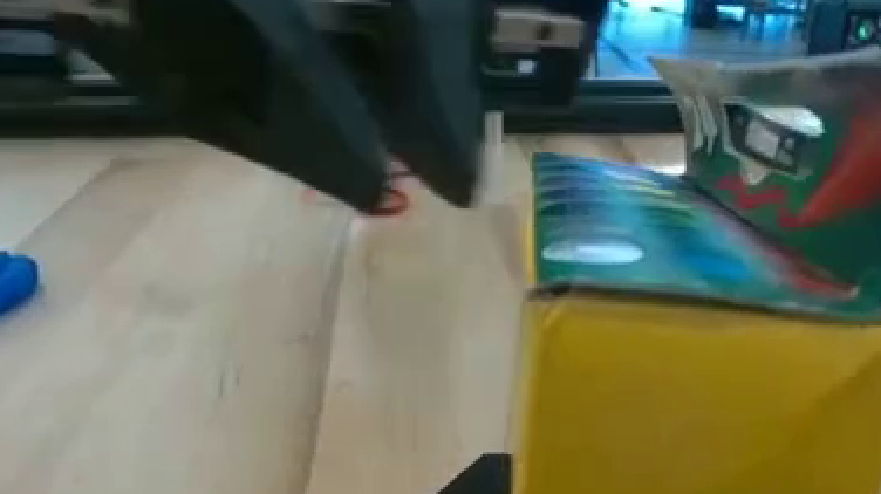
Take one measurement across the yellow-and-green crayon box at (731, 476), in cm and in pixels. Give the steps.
True span ~ 2.6 cm
Endpoints: (517, 461), (879, 487)
Apparent span = sqrt((879 - 517)**2 + (487 - 461)**2) = 363 px
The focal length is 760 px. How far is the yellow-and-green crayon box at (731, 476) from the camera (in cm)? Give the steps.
Distance from the camera = focal length * true span / apparent span = 760 * 2.6 / 363 = 5.4 cm
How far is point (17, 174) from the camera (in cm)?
39.4
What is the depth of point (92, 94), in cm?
46.3
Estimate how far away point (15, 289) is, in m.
0.270
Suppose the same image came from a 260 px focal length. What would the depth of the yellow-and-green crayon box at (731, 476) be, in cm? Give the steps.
Distance from the camera = focal length * true span / apparent span = 260 * 2.6 / 363 = 1.9 cm
